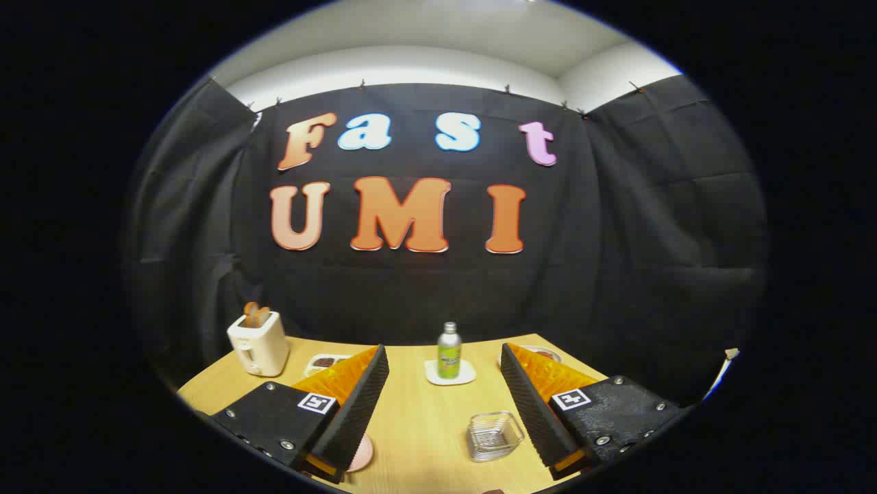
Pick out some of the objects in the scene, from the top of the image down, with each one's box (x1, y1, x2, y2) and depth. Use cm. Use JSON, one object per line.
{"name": "orange letter", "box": [277, 113, 336, 170], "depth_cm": 72.4}
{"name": "blue letter", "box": [435, 113, 480, 152], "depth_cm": 80.1}
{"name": "blue letter", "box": [338, 113, 391, 150], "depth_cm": 75.9}
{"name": "purple letter", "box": [519, 121, 556, 166], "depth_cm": 83.8}
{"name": "orange letter", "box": [351, 176, 451, 252], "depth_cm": 80.7}
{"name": "orange letter", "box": [270, 182, 330, 250], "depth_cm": 75.2}
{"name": "orange letter", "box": [485, 185, 526, 254], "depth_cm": 85.2}
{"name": "green bottle", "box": [437, 322, 462, 379], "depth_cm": 49.9}
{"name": "white plate", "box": [425, 360, 477, 386], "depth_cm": 54.0}

